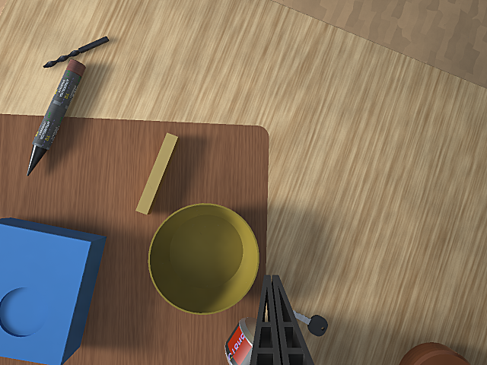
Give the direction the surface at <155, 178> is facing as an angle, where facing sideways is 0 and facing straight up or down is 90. 89°
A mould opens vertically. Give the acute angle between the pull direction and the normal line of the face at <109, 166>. 0°
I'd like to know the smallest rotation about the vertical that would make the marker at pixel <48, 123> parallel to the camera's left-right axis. 69°
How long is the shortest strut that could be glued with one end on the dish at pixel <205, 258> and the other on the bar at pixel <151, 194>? 2.6 centimetres
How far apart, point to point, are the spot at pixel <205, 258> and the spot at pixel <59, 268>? 14.5 centimetres
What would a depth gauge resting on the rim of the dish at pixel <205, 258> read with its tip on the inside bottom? 3.7 centimetres
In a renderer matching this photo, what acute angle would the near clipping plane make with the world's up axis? 85°
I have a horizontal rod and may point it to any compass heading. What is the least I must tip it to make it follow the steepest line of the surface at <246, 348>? 51°
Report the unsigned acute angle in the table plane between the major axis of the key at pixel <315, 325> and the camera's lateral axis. 30°
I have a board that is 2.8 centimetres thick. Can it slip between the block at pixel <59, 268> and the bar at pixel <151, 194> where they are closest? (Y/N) Y
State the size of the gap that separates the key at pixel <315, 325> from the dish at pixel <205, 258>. 7.3 centimetres
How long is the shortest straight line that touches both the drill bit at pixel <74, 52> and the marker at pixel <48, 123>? 0.8 centimetres
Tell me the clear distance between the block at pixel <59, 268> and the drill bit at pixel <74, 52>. 17.4 centimetres
